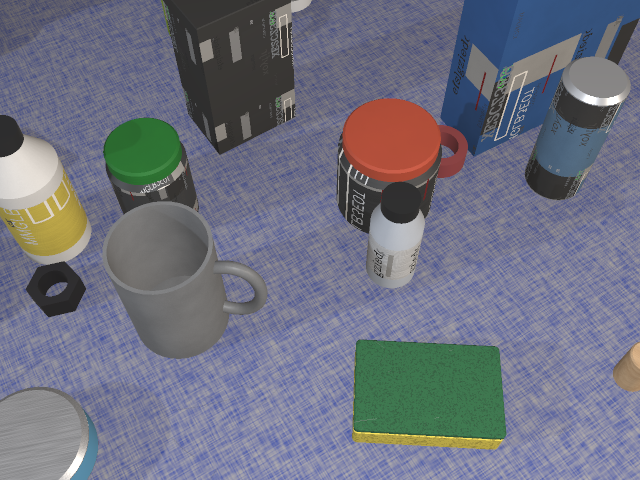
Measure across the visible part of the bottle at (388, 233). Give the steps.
Actual size: about 4.1 cm
Edge pixels: (369, 229), (421, 240)
Size in pixels = sqrt((421 - 369)^2 + (240 - 229)^2) = 53 px
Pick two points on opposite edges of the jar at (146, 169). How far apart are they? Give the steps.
Actual size: about 6.4 cm
Edge pixels: (109, 178), (187, 160)
Size in pixels = sqrt((187 - 109)^2 + (178 - 160)^2) = 80 px
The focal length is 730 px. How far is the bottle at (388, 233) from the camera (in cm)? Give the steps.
Distance from the camera = focal length * actual size / size in pixels = 730 * 4.1 / 53 = 56.5 cm
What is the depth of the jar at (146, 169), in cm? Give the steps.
Distance from the camera = focal length * actual size / size in pixels = 730 * 6.4 / 80 = 58.4 cm
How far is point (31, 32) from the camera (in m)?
0.791
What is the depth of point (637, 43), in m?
0.782
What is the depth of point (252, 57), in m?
0.627
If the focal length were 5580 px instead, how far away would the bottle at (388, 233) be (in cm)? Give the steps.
Distance from the camera = focal length * actual size / size in pixels = 5580 * 4.1 / 53 = 431.7 cm
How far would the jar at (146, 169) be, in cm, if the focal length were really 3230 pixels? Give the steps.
Distance from the camera = focal length * actual size / size in pixels = 3230 * 6.4 / 80 = 258.4 cm
